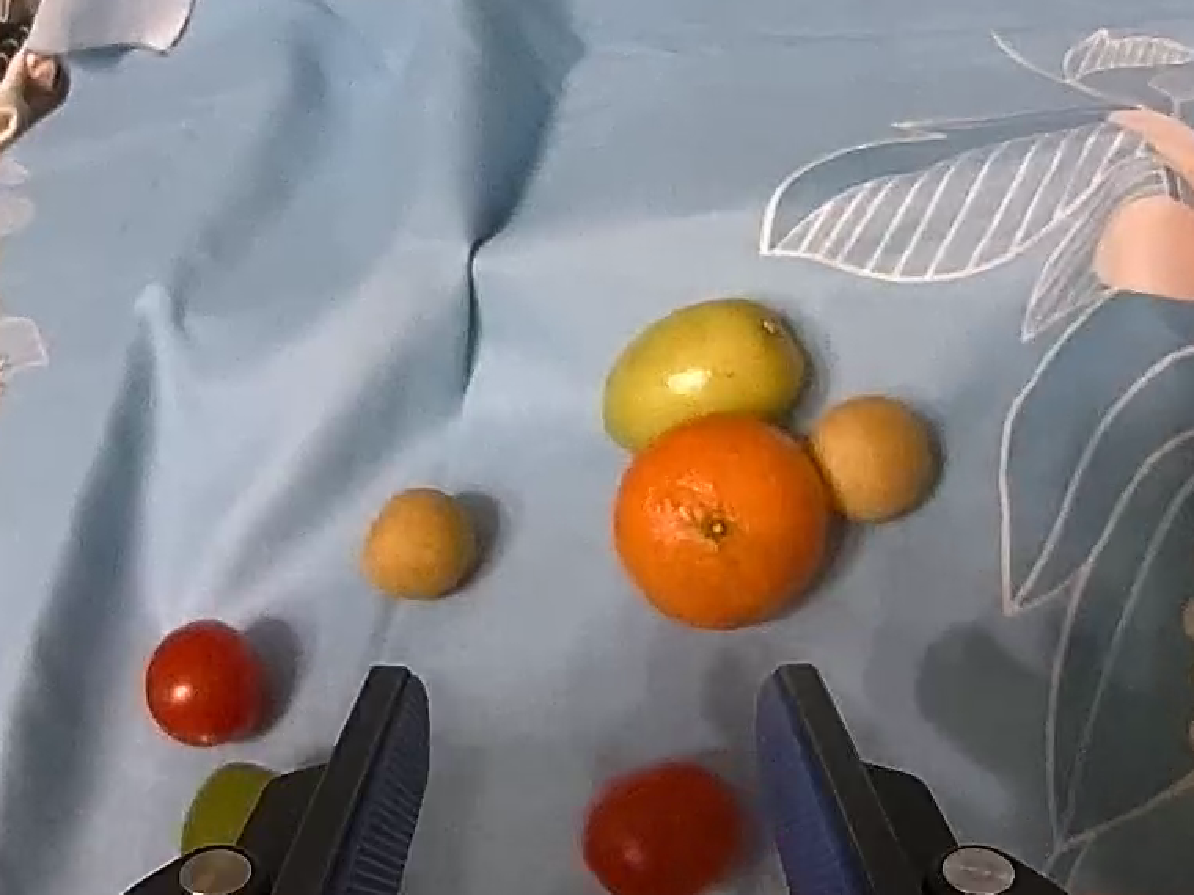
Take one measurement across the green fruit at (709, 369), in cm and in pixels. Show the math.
True size ~ 4.6 cm
Endpoints: (604, 389), (806, 351)
Apparent size = sqrt((806 - 604)**2 + (389 - 351)**2) = 206 px
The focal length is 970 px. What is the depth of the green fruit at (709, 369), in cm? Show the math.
Distance = focal length * true size / apparent size = 970 * 4.6 / 206 = 21.7 cm
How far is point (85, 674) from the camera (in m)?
0.236
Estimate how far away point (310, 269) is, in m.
0.279
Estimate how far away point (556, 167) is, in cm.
28.6
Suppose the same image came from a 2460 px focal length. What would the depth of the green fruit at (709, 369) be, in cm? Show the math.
Distance = focal length * true size / apparent size = 2460 * 4.6 / 206 = 54.9 cm
